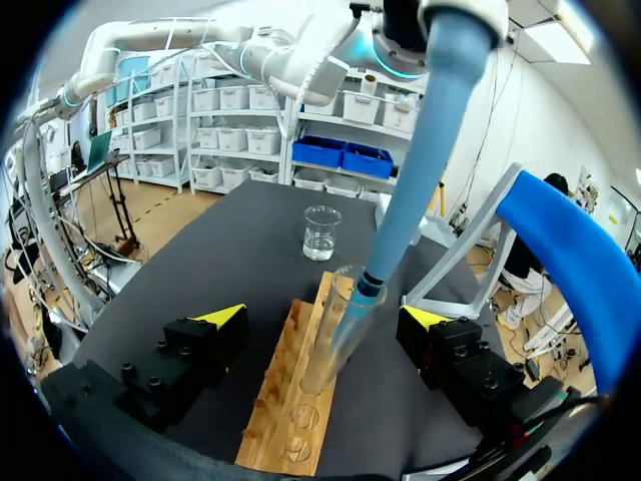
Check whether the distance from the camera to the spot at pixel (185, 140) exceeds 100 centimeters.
Yes

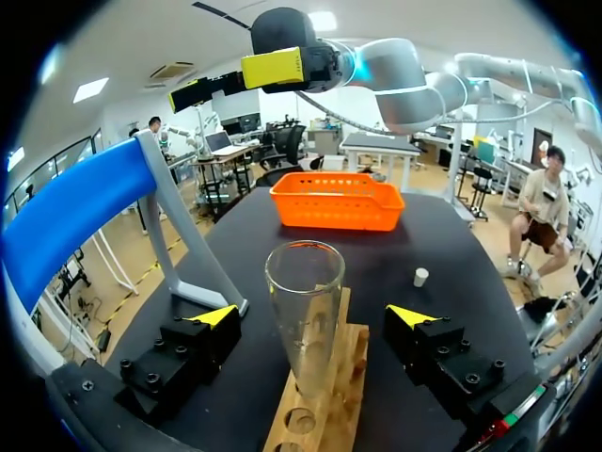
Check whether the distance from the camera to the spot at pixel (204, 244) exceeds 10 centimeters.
Yes

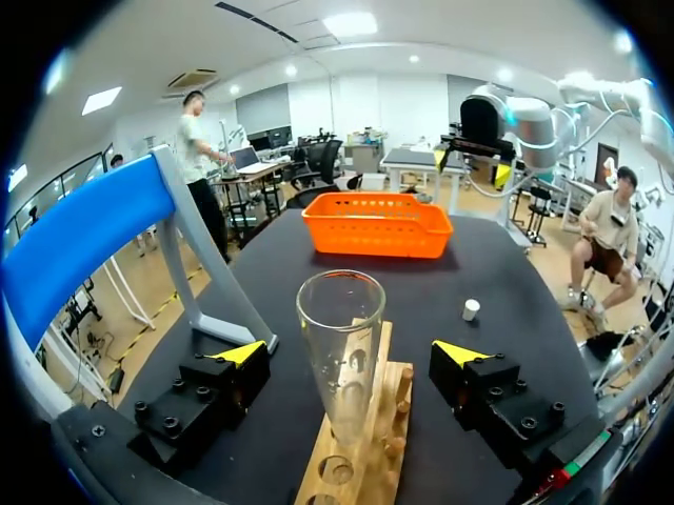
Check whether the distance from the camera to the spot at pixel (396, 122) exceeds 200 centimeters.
Yes

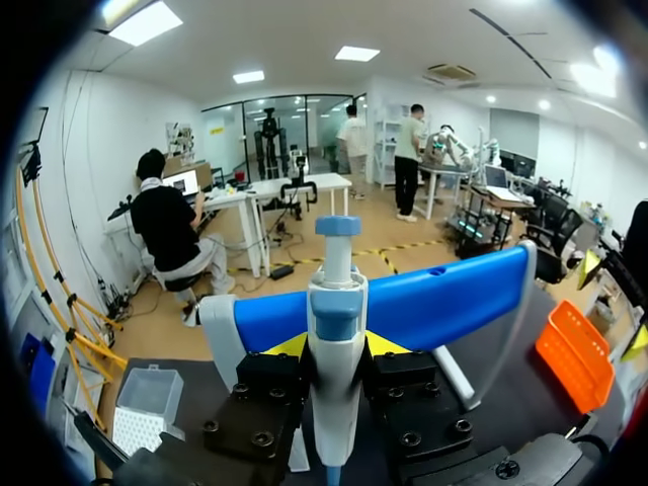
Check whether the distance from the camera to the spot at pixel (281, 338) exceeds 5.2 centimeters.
Yes

